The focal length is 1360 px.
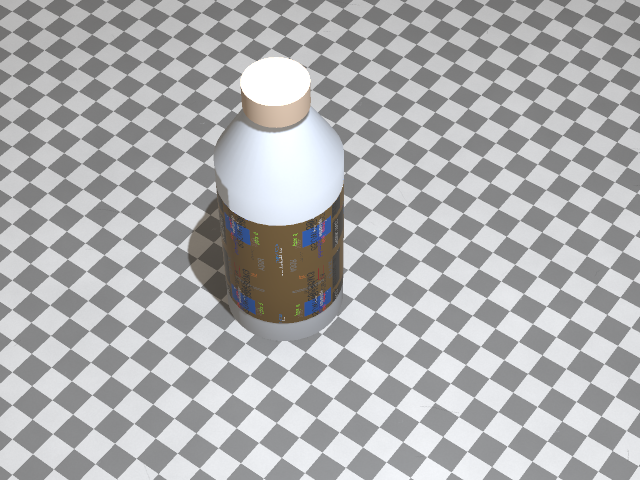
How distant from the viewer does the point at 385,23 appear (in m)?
0.827

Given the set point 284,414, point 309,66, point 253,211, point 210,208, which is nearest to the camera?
point 253,211

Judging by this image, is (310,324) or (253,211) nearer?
(253,211)

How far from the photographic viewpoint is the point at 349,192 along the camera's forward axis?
740mm

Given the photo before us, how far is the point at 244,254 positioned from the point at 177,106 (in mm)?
178

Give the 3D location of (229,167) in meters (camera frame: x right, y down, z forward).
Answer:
(-0.040, -0.032, 0.602)

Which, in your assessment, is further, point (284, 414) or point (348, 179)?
point (348, 179)

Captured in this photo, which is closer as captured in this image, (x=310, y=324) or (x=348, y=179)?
(x=310, y=324)

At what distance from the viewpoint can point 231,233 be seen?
2.064 ft

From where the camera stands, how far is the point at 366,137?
0.766m

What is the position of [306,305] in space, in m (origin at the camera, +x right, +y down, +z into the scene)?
(-0.007, 0.032, 0.659)

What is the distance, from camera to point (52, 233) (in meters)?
0.724

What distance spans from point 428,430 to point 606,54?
285 mm

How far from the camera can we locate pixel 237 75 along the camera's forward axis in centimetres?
79.9

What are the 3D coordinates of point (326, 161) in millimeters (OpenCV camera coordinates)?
(3, -35, 601)

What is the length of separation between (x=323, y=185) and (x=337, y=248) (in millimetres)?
54

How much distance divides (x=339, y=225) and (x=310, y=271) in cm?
2.6

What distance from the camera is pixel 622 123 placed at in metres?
0.772

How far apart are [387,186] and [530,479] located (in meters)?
0.191

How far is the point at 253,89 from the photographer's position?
57.7 centimetres

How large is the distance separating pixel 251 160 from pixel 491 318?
16.7 cm

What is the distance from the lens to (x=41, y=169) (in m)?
0.753

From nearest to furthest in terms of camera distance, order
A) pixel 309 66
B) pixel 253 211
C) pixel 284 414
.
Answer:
pixel 253 211 → pixel 284 414 → pixel 309 66
